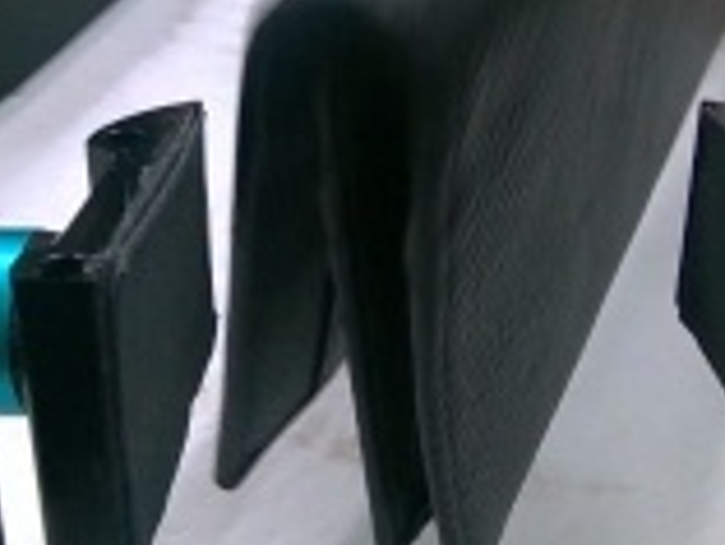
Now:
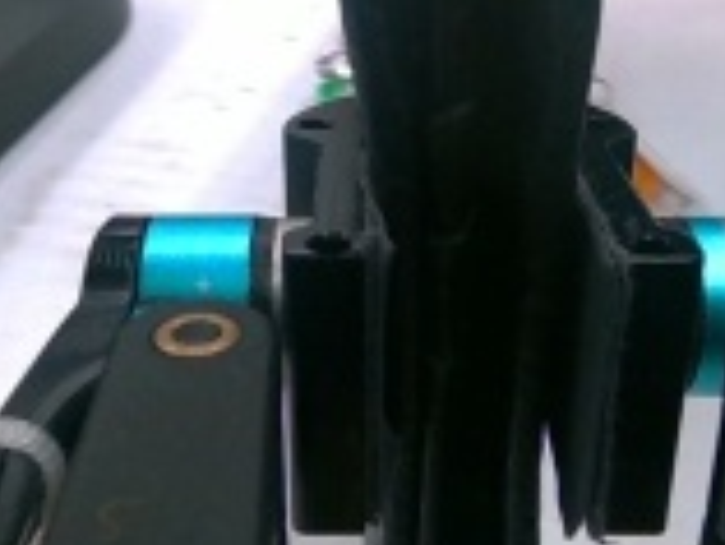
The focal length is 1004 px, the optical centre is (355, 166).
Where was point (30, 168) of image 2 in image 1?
out of view
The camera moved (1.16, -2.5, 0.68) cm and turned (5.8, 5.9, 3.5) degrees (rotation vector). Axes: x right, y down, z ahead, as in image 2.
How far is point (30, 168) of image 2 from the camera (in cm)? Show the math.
In image 1: out of view, so can't triangulate
Estimated depth ≈ 31.1 cm
